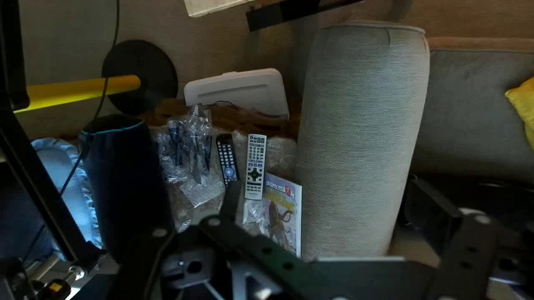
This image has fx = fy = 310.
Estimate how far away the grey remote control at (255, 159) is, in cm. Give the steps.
Actual span: about 19.3 cm
Opposite edges: (253, 199), (257, 134)
Span in pixels = sqrt((257 - 253)^2 + (199 - 134)^2) = 65 px
Depth = focal length * actual span / span in pixels = 310 * 19.3 / 65 = 92.0 cm
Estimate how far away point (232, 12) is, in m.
1.28
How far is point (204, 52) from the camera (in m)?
1.36
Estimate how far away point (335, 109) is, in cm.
66.0
